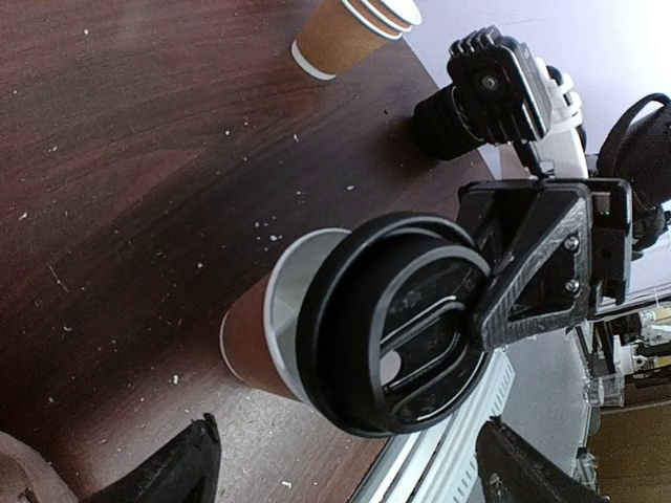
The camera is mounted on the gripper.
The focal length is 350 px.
does the camera sit more than 40 cm from the spot at (397, 456)
No
Distance from the spot at (276, 99) to the spot at (397, 456), in cm?
33.3 cm
Check whether the distance from the camera to the spot at (96, 293) exceeds 10 cm.
Yes
Is the spot at (276, 99) more remote from the camera than the spot at (571, 417)?
No
